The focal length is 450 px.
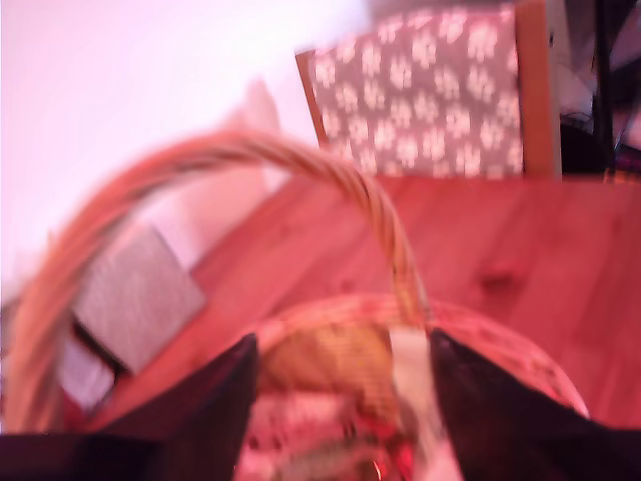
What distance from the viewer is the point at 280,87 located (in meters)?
0.696

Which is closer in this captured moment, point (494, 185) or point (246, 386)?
point (246, 386)

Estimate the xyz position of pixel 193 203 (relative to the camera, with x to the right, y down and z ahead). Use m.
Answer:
(-0.181, -0.057, 0.615)

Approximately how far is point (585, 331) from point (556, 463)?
29.7 centimetres

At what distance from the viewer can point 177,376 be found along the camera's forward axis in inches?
18.11

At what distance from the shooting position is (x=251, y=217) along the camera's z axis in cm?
67.1

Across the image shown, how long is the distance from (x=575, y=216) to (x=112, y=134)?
0.499m

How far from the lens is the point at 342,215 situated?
57.3cm

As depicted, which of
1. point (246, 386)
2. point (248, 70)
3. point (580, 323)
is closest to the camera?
point (246, 386)

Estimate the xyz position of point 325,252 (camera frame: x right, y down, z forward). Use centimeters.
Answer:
(-0.3, 0.7, 52.6)

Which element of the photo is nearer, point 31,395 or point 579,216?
point 31,395

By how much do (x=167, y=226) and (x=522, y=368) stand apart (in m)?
0.502

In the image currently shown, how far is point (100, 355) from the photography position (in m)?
0.483

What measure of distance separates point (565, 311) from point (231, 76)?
0.510 metres

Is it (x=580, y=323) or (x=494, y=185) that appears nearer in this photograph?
(x=580, y=323)

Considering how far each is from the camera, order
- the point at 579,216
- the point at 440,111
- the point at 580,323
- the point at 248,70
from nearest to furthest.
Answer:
the point at 580,323
the point at 579,216
the point at 440,111
the point at 248,70

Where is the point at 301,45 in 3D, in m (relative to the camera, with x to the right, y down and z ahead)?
(-0.040, -0.314, 0.713)

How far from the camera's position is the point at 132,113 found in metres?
0.541

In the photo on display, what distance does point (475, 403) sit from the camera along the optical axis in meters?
0.098

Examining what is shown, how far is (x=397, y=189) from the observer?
1.889 feet

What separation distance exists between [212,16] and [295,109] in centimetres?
18.1

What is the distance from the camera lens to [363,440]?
28.5 centimetres

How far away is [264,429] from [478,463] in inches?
7.69
